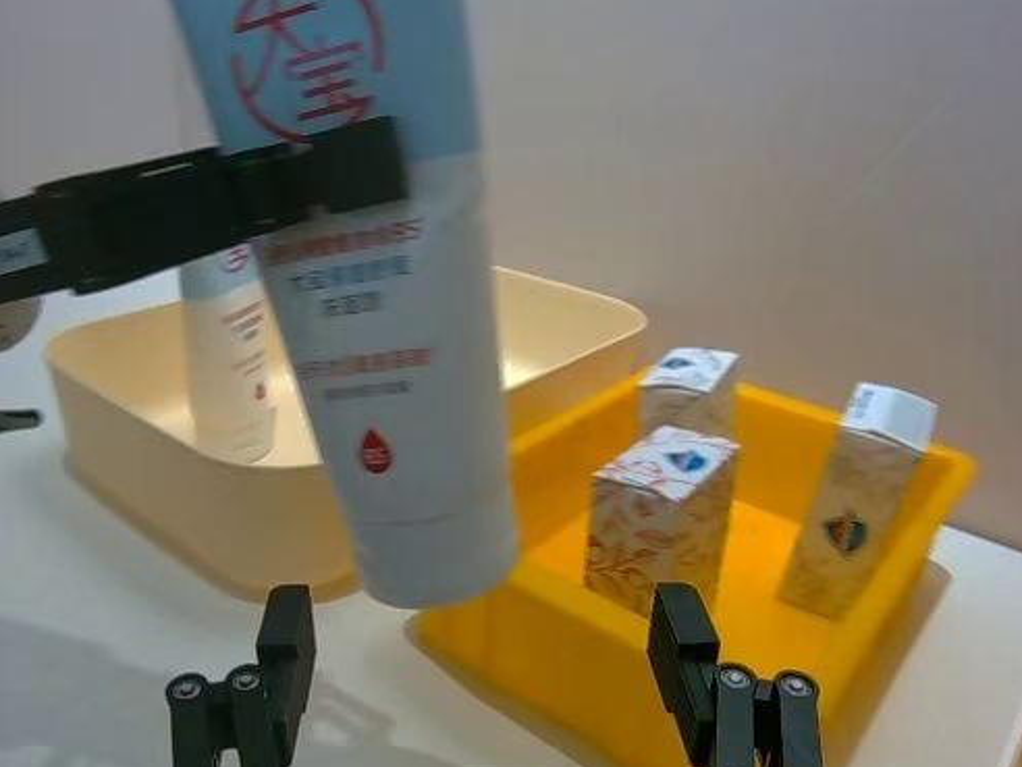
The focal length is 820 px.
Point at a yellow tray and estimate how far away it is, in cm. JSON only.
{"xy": [543, 639], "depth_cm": 31.4}
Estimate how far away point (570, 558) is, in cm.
43.2
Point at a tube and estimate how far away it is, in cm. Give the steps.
Position in the image: (219, 285)
Edges: (187, 359), (266, 352)
Size in the image = √((266 - 187)² + (359 - 352)²) = 79 px
True size ≈ 4.7 cm
Depth = focal length × true size / size in the image = 820 × 4.7 / 79 = 48.8 cm
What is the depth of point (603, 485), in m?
0.311
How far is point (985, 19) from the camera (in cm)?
39.6
